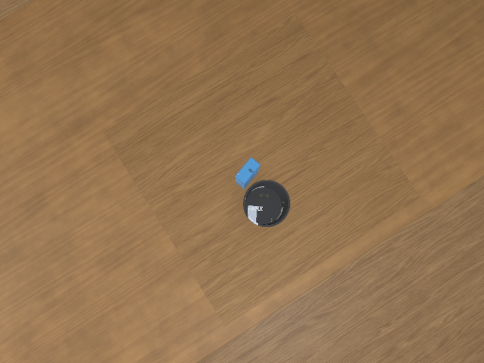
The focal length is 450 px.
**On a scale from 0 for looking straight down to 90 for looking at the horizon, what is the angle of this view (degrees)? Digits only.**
5

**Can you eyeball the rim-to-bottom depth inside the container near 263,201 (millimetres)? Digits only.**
106

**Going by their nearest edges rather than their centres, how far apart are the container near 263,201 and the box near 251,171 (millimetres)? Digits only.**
9

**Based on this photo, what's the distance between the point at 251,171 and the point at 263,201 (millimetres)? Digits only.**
128

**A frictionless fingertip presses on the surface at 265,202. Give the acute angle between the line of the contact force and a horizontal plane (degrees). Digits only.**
90

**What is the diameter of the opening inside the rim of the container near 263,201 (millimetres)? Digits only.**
67

